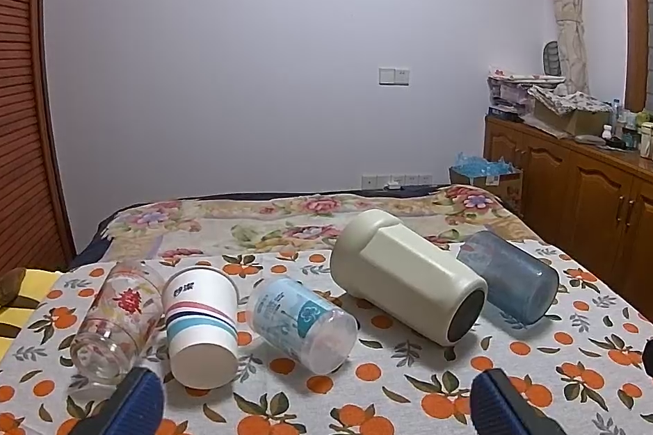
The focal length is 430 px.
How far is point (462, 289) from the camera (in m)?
0.33
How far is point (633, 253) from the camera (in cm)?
131.0
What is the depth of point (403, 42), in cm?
207.1
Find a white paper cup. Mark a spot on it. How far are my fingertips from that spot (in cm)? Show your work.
Where the fingertips would meet: at (318, 367), depth ≈ 13.1 cm
White paper cup: at (200, 298), depth ≈ 32.4 cm
Ahead = object depth − fingertip depth = 32.4 − 13.1 = 19.3 cm
Right of the fingertips ≈ -9.2 cm
Down from the fingertips ≈ -0.2 cm
Straight-line distance = √(ahead² + right² + down²) = √(19.3² + (-9.2)² + (-0.2)²) = 21.4 cm
